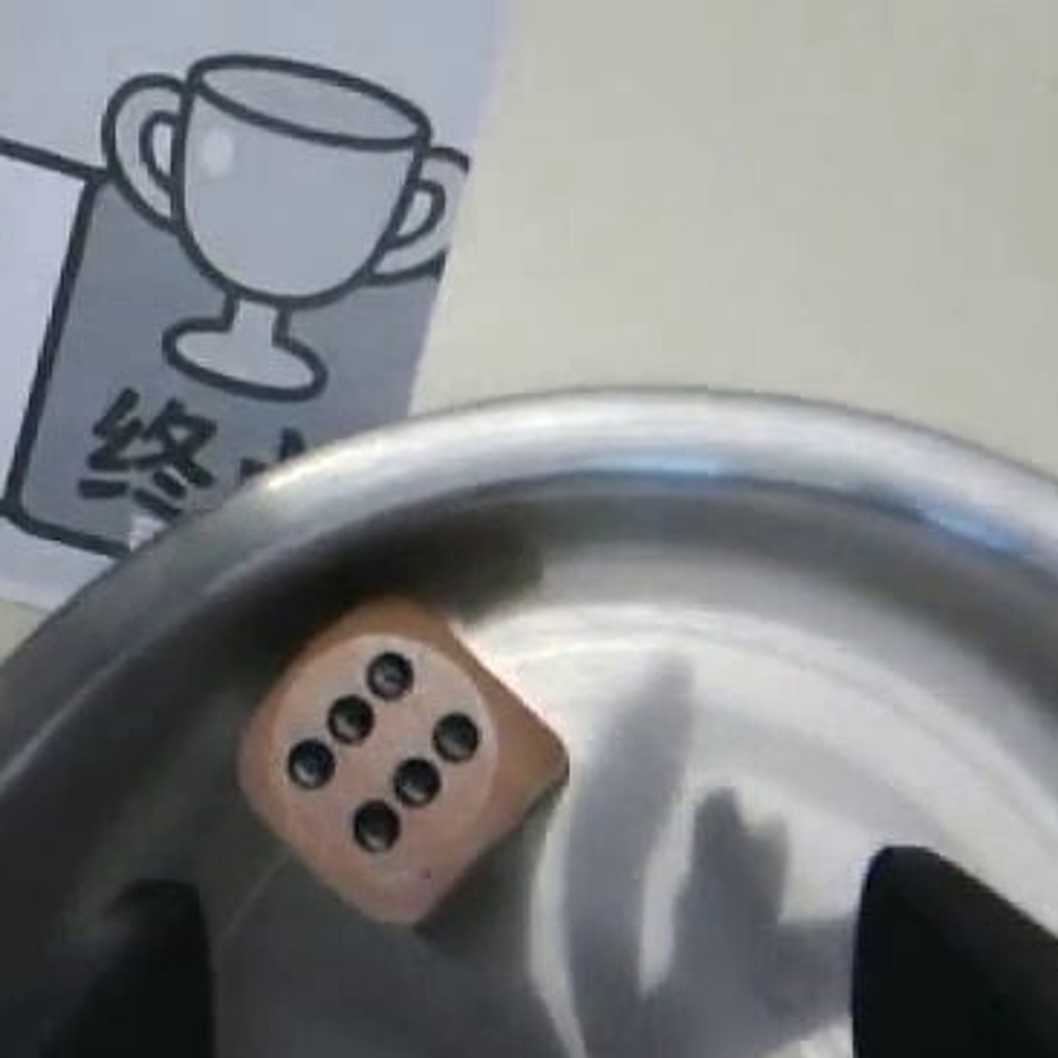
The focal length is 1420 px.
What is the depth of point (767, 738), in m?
0.181
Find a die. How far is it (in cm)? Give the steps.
Location: (391, 758)
Opposite edges: (294, 663), (482, 851)
Apparent span = √((482 - 294)² + (851 - 663)²) = 266 px
True span ≈ 2.9 cm
Distance = focal length · true span / apparent span = 1420 · 2.9 / 266 = 15.5 cm
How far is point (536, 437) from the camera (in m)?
0.141
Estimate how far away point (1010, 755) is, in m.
0.177
